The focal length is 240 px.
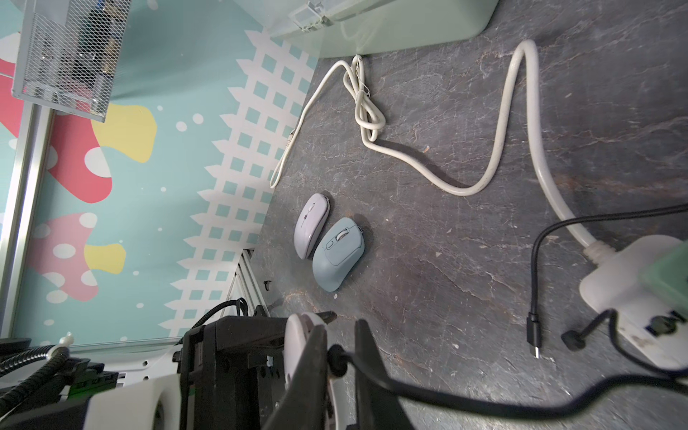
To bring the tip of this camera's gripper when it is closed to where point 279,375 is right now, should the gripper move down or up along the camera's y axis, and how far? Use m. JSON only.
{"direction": "down", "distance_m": 0.072}

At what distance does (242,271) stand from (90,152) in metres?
0.392

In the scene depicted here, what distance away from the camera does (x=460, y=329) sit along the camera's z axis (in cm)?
21.3

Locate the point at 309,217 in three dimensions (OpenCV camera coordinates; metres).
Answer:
(-0.048, 0.014, 0.405)

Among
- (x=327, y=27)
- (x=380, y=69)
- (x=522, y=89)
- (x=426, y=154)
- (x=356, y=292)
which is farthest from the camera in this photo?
(x=380, y=69)

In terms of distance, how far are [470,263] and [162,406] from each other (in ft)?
0.747

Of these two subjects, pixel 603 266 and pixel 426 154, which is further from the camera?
pixel 426 154

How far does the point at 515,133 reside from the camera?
8.32 inches

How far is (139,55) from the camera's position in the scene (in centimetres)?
45.9

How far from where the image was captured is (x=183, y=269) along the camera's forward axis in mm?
624

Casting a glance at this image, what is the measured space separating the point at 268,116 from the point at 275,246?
1.012ft

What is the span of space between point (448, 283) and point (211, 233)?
595 mm

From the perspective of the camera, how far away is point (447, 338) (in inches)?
8.69

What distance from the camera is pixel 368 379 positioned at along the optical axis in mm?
67

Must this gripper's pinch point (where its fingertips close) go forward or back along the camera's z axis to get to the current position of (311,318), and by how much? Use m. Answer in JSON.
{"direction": "forward", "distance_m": 0.056}

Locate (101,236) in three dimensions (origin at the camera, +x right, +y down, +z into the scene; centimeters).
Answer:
(-50.8, 5.7, 51.7)

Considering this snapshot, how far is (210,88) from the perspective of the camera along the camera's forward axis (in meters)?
0.533

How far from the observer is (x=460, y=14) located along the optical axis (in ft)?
0.745

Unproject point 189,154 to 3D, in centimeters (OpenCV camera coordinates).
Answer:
(-34.2, -11.4, 55.1)

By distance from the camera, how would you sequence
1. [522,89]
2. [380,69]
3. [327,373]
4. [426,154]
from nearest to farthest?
[327,373] < [522,89] < [426,154] < [380,69]

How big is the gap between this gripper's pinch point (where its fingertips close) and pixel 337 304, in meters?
0.260

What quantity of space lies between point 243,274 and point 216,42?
1.683ft

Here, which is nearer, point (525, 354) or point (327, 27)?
point (525, 354)

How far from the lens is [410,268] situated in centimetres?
26.5

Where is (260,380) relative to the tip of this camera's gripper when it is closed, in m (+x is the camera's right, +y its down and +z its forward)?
(-0.057, 0.066, 0.080)

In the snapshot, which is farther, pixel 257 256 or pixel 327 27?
pixel 257 256

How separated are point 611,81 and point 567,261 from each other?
0.405ft
